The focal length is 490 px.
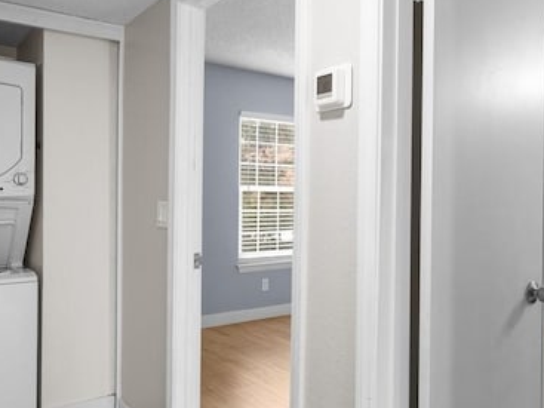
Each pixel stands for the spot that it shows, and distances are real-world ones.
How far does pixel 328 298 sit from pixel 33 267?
2095 millimetres

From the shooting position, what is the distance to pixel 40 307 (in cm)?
274

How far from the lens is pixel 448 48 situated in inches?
51.9

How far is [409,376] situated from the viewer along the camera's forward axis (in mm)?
1335

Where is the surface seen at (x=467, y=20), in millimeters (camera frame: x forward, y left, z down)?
(1374, -553, -518)

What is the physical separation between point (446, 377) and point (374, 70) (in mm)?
843

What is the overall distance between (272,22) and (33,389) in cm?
260

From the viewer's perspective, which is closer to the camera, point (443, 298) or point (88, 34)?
point (443, 298)

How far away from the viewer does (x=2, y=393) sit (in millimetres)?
2544

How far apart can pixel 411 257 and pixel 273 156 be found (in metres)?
4.02

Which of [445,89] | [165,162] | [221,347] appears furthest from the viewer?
[221,347]

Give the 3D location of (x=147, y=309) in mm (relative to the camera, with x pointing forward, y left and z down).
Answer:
(2603, 645, 548)

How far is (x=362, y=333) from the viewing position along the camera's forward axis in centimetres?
129

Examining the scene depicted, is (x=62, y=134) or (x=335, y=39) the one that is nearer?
(x=335, y=39)

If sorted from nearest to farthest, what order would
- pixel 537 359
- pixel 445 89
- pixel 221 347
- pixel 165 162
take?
pixel 445 89, pixel 537 359, pixel 165 162, pixel 221 347

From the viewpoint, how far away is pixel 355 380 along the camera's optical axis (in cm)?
134

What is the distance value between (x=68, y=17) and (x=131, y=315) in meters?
1.66

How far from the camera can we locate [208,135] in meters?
4.72

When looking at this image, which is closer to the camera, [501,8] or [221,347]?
[501,8]

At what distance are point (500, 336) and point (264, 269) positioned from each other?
3.77 m

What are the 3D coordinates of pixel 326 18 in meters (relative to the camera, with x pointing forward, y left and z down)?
(1.44, -0.16, -0.54)

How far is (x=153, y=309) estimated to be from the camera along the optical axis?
2.54m

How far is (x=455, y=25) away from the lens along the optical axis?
1.34 meters
